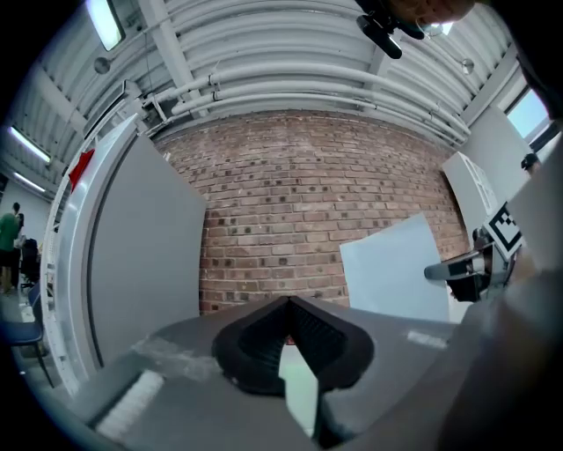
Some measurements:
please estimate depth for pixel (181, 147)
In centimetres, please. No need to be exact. 96 cm.
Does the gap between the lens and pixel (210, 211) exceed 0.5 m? Yes.
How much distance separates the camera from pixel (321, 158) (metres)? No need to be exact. 0.83 m.
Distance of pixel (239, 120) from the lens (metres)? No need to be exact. 1.02 m.
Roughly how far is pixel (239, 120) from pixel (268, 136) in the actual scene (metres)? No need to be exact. 0.44 m.
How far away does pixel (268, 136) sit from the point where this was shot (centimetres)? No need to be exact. 91 cm.
